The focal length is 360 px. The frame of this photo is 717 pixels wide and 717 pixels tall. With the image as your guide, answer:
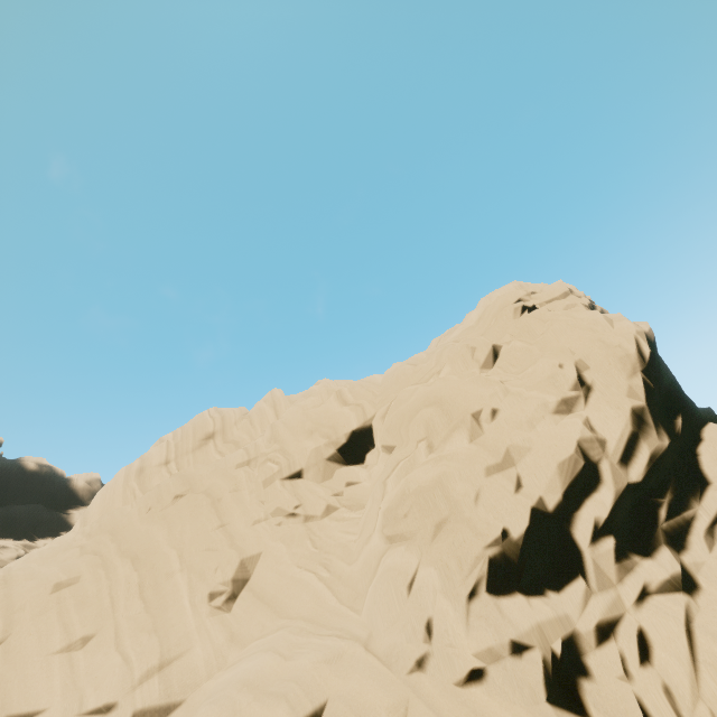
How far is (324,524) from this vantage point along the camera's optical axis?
1566cm

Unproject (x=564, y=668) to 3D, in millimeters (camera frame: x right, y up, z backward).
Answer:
(4906, -7392, -8555)

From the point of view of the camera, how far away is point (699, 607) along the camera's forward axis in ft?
30.4

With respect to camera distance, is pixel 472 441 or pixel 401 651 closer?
pixel 401 651

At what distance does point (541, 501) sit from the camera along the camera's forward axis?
1033cm

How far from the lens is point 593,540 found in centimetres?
1001

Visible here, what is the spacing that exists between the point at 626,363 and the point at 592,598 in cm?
750

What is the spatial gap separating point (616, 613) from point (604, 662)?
1212mm

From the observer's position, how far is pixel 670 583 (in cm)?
949

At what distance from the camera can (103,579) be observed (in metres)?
13.8

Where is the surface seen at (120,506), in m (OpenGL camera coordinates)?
(-14.28, -8.90, -21.50)

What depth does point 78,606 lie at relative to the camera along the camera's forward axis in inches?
496

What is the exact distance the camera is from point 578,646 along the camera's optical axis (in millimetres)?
8750

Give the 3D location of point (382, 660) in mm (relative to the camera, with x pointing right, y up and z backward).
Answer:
(611, -7659, -9094)

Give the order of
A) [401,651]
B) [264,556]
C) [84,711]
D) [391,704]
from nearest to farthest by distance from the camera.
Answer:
[391,704] → [401,651] → [84,711] → [264,556]

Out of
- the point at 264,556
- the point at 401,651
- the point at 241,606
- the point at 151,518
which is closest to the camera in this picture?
the point at 401,651

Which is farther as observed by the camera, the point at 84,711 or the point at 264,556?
the point at 264,556

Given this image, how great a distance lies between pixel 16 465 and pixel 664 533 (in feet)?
333

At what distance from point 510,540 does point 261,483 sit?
485 inches

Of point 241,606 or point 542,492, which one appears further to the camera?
point 241,606

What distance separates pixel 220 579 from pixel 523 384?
44.3ft

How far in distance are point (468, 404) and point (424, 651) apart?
23.6ft

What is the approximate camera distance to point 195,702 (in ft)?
32.2
